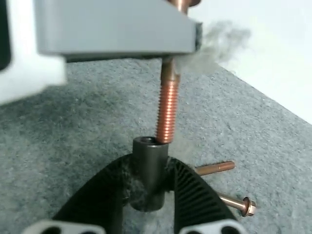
Operator: Is the surface at column 64, row 200 more remote from the camera than the surface at column 99, row 73? True or false?
Robot: false
Operator: Is the surface at column 64, row 209 more remote from the camera than the sleeve @ column 150, row 163? True or false?
Robot: false
Operator: Is the surface at column 190, row 93 more remote from the camera than the surface at column 158, row 139? True or false?
Robot: true
Operator: Is the surface at column 264, row 13 more remote from the camera than the surface at column 290, row 223? True or false?
Robot: true
Operator: Checking: how far is the sleeve @ column 150, row 163 from the surface at column 290, row 223? A rough figure will do.
Robot: 22 cm
